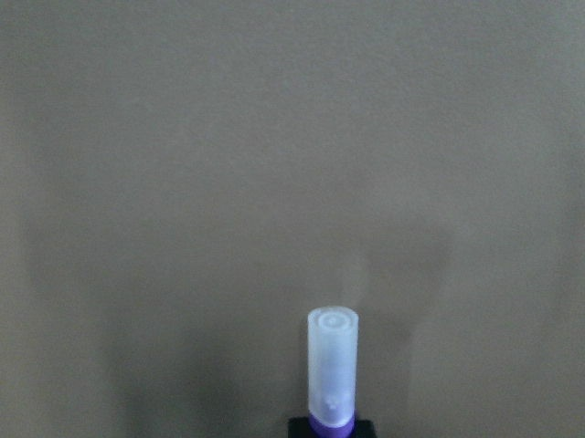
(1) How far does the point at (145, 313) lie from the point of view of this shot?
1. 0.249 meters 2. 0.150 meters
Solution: 2
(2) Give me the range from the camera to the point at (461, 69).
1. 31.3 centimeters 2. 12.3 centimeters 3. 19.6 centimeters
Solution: 2
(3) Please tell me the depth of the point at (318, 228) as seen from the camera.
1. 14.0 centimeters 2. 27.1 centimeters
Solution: 1
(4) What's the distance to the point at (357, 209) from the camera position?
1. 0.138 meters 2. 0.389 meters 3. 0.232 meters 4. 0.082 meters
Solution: 1
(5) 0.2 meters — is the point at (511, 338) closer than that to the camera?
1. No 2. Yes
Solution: 2
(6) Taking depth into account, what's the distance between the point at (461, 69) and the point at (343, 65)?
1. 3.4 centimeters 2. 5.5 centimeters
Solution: 1
